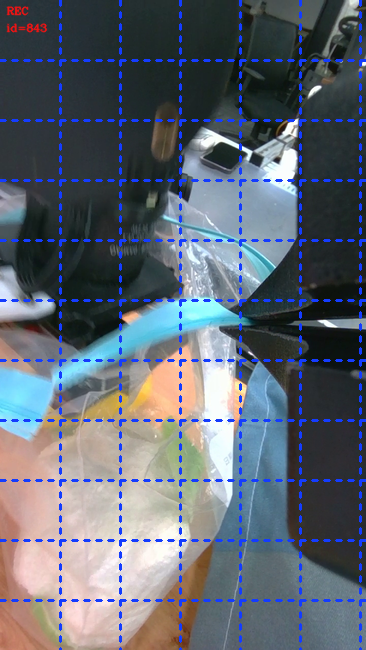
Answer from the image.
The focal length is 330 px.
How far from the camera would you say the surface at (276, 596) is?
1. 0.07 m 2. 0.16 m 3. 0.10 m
2
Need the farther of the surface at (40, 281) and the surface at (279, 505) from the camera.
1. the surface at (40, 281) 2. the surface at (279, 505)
2
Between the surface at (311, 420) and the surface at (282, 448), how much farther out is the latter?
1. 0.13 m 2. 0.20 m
2
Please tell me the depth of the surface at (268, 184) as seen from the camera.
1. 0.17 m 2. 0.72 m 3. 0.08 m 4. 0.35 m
2
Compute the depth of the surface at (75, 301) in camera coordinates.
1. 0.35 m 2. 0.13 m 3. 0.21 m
2
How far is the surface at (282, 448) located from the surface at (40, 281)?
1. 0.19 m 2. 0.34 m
1
